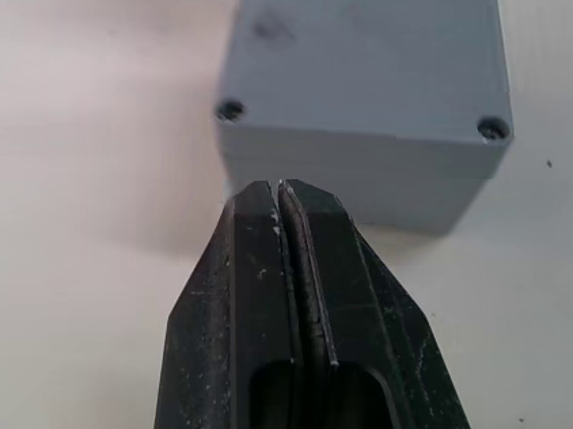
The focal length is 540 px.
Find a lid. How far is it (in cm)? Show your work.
Location: (367, 44)
Edges: (228, 52), (501, 46)
Span in the image = √((501 − 228)² + (52 − 46)²) = 273 px
Real span ≈ 7.1 cm
Depth = focal length × real span / span in the image = 540 × 7.1 / 273 = 14.0 cm
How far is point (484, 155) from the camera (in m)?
0.127
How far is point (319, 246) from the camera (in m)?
0.071
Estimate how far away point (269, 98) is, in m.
0.133
